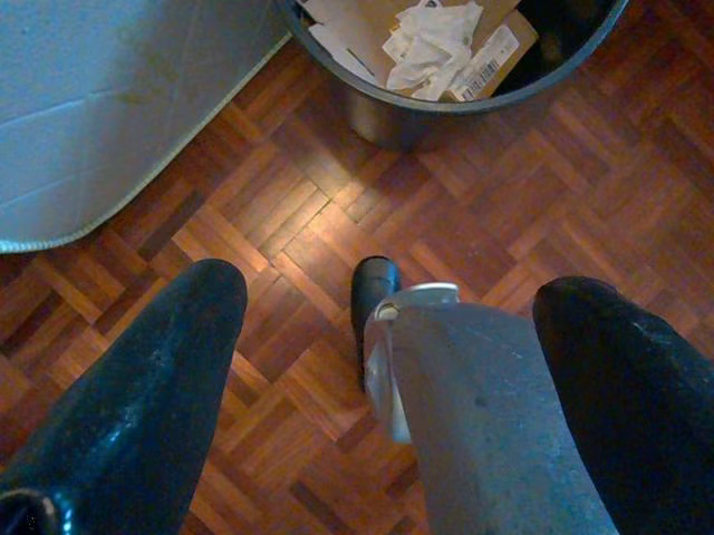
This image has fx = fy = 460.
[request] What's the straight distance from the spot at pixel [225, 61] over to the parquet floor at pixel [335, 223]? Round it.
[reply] 9 in
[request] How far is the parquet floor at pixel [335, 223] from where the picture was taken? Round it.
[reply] 24 in
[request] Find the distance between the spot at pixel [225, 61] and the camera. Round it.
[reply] 21 in
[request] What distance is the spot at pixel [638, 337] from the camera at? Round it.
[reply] 3 in
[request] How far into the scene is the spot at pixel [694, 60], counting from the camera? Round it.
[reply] 24 in
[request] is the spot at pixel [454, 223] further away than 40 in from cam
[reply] no
